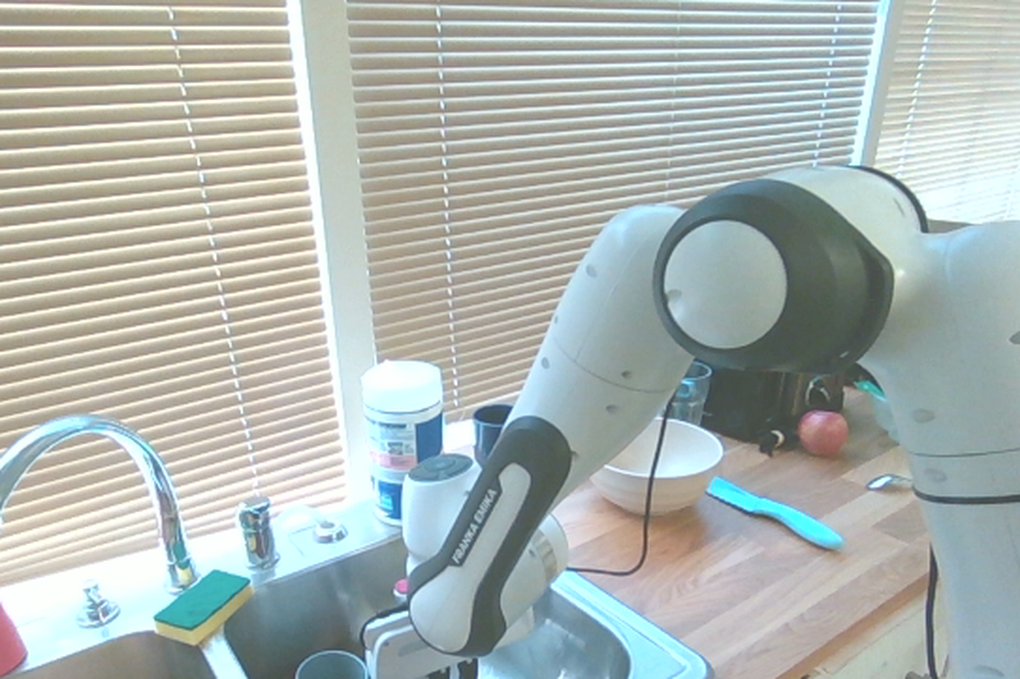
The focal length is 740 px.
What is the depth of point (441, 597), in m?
0.639
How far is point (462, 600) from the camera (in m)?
0.630
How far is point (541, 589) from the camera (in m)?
0.698
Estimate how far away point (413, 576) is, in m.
0.672
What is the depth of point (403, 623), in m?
0.807
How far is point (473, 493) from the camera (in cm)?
60.2
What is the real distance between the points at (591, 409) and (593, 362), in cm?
3.6
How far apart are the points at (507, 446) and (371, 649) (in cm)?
34.7
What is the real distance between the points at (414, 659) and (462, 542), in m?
0.265
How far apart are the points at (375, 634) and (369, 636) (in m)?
0.007
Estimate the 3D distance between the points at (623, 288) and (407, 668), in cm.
50.5
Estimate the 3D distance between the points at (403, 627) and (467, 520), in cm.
24.7
